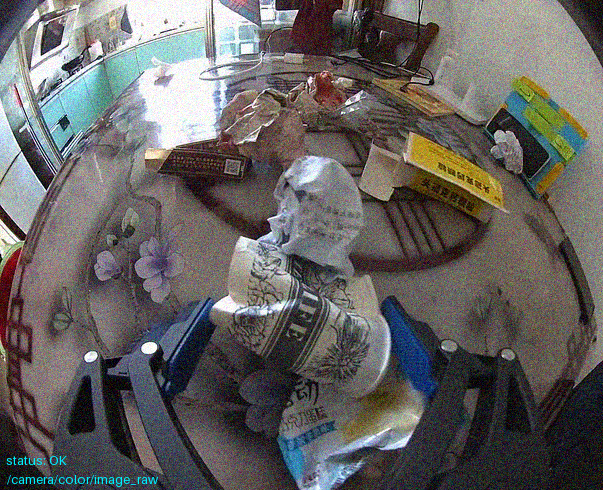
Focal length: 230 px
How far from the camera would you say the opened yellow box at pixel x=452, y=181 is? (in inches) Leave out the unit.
6.2
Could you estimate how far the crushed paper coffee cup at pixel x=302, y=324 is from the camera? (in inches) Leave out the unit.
3.5
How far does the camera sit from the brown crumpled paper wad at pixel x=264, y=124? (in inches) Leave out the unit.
5.4
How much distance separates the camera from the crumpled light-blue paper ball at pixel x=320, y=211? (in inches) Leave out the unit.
4.6
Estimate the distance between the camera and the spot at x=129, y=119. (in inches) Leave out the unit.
10.3
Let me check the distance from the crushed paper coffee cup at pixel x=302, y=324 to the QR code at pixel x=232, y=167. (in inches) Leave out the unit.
5.4
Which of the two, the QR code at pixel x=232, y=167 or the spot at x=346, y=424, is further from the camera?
QR code at pixel x=232, y=167
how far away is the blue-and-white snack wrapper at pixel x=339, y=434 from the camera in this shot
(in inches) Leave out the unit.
3.5
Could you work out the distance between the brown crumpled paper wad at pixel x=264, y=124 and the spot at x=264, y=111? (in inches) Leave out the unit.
0.8
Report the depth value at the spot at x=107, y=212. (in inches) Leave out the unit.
6.4
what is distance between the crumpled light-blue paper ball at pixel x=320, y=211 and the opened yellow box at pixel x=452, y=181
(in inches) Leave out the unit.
4.9
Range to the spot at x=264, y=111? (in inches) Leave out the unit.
5.8
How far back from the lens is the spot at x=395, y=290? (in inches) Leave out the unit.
5.9
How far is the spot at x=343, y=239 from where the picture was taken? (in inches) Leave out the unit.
4.7
